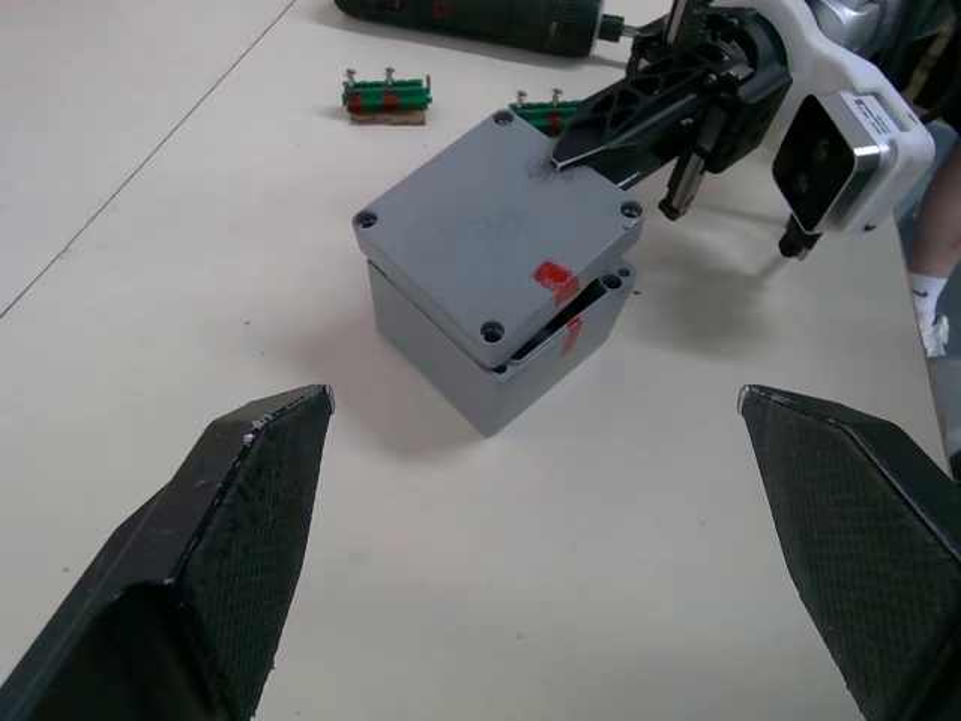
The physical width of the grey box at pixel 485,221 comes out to 7.0 cm.
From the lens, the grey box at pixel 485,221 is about 19.8 cm away.
